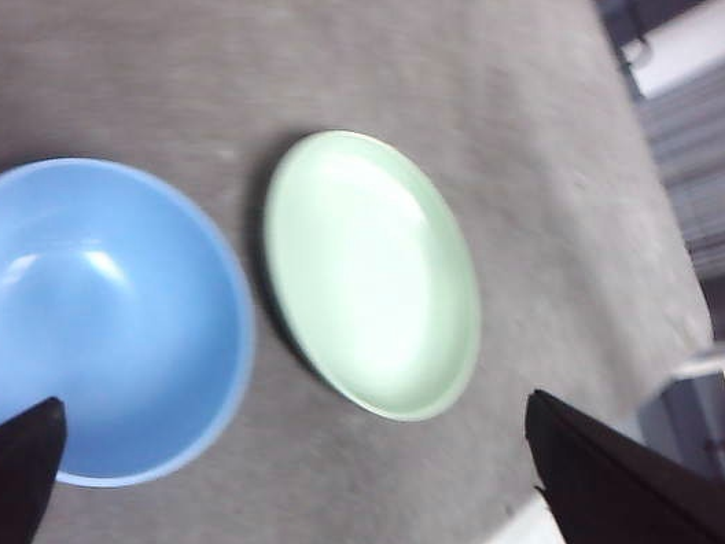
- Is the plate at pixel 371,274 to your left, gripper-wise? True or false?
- false
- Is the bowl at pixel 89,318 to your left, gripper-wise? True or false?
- true
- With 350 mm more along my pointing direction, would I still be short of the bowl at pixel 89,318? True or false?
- false
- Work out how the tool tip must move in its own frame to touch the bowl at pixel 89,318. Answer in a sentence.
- In the end effector's own frame, reaching the bowl at pixel 89,318 takes a move of 4.0 in to the left, 2.3 in down and 6.6 in forward.
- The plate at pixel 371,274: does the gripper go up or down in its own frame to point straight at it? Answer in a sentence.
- In the gripper's frame, pointing straight at the plate at pixel 371,274 requires the gripper to move down.
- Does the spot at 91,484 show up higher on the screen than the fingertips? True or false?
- False.
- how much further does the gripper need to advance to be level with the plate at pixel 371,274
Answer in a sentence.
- To be level with the plate at pixel 371,274, the gripper must still advance 12.2 in.
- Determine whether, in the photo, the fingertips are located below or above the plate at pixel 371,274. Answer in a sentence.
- In the photo, the fingertips are below the plate at pixel 371,274.
